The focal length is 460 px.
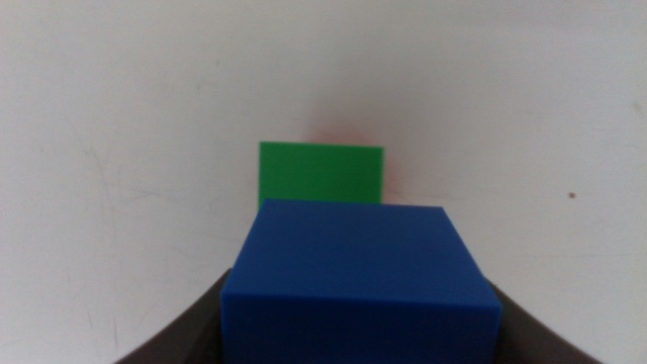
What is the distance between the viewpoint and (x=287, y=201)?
0.15m

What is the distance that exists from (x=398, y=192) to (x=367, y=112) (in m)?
0.05

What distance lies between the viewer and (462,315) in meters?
0.09

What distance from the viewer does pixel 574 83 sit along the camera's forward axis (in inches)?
10.33

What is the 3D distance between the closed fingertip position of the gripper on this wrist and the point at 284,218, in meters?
0.03

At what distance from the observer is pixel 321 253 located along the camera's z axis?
0.12 metres

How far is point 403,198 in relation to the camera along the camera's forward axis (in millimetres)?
272

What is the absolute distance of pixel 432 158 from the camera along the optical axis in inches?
10.61

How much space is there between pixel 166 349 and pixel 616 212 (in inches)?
10.63

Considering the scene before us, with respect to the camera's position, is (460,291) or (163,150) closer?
(460,291)

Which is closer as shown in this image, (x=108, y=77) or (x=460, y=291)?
(x=460, y=291)

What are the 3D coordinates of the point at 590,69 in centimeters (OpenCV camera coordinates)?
(15.6, -6.6, 26.2)

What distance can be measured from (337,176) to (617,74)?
0.586 feet

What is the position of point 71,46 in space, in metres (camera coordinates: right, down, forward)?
(-0.153, -0.086, 0.286)

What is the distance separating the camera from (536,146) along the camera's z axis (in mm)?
265

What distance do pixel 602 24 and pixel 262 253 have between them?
0.833 ft

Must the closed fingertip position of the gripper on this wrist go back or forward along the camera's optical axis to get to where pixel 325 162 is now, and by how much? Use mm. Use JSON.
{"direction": "forward", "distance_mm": 93}

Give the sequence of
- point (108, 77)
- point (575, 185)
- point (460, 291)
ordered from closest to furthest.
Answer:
point (460, 291)
point (575, 185)
point (108, 77)

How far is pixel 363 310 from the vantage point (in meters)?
0.10

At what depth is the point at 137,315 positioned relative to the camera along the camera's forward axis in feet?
0.95

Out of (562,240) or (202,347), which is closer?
(202,347)

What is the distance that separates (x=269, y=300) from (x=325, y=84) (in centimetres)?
20.0

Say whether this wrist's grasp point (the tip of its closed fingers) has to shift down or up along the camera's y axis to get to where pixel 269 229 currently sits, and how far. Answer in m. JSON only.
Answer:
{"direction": "up", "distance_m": 0.020}

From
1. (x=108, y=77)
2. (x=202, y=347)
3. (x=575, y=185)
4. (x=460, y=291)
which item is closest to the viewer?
(x=202, y=347)

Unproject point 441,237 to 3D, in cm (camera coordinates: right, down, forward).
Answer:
(3.5, 1.5, 12.9)

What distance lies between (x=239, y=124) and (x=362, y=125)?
0.07 meters

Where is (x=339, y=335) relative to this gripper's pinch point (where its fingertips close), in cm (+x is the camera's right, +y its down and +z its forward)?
(-0.3, 0.0, -2.3)
